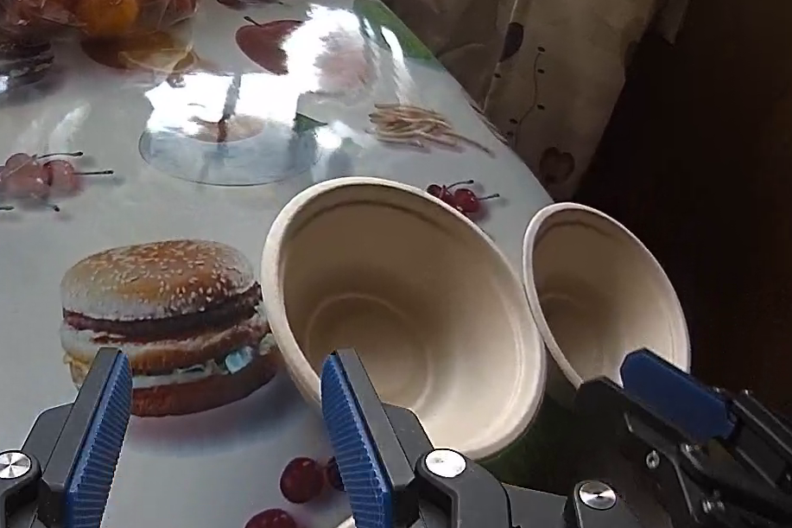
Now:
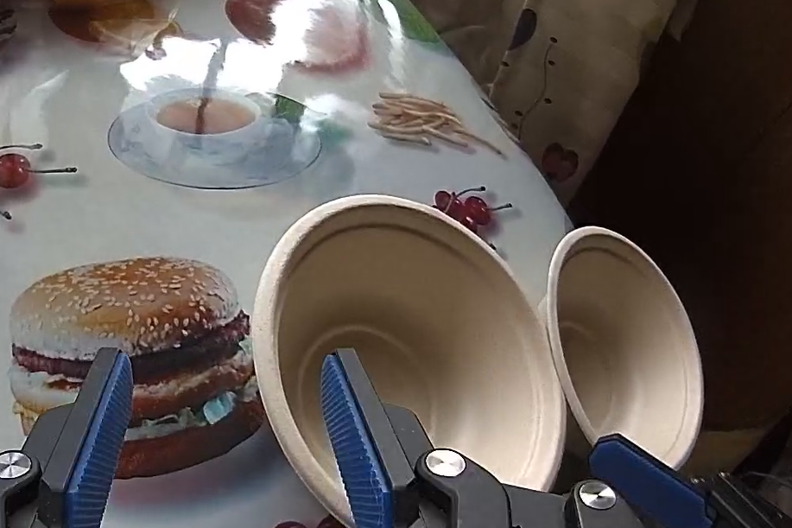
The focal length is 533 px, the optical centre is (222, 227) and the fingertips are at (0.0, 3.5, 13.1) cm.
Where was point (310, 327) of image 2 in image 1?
[313, 292]
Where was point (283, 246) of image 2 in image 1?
[282, 219]
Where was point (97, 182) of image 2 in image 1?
[131, 182]
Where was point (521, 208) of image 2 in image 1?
[507, 197]
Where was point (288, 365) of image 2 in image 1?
[296, 322]
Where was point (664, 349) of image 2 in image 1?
[651, 317]
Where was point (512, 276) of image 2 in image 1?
[490, 243]
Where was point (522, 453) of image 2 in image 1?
[508, 394]
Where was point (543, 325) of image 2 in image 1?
[520, 282]
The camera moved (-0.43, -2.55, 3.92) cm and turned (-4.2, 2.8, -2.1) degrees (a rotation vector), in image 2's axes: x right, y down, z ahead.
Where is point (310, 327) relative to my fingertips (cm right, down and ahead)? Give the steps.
In image 1: (313, 292)
Lens distortion: small
Without the rotation = (313, 292) rotated by (4.2, -2.8, 2.1) degrees = (284, 255)
Parallax in y = 255 - 327 = -72 px
Pixels from centre = 255 - 227 = 28 px
Depth = (focal length × move down - pixels from centre × move ahead) / parallax = (533 × (-2.55) - 28 × 3.92) / (-72) = (-1359.15 - 109.76) / (-72) = -1468.91 / (-72) = 20.4 cm
Right of the camera ≈ 3.5 cm
Down from the camera ≈ 3.9 cm
Offset = (right, down, depth) - fingertips = (3.5, 3.9, 20.4) - (0.0, 3.5, 13.1) = (3.5, 0.4, 7.3) cm
Is that point where the fingertips would close? no
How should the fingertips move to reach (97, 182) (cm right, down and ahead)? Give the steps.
In image 1: (131, 182)
Lens distortion: small
Without the rotation = (131, 182) rotated by (4.2, -2.8, 2.1) degrees = (105, 138)
Parallax in y = 138 - 182 = -44 px
Pixels from centre = 138 - 227 = -89 px
Depth = (focal length × move down - pixels from centre × move ahead) / parallax = (533 × (-2.55) - (-89) × 3.92) / (-44) = (-1359.15 - (-348.88)) / (-44) = -1010.27 / (-44) = 23.0 cm
Right of the camera = (x - centre x) × depth / focal length = (97 - 222) × 23.0 / 533 = -5.4 cm
Down from the camera = (y - centre y) × depth / focal length = (182 - 227) × 23.0 / 533 = -1.9 cm
Offset = (right, down, depth) - fingertips = (-5.4, -1.9, 23.0) - (0.0, 3.5, 13.1) = (-5.4, -5.4, 9.9) cm
Is that point where the fingertips would close? no
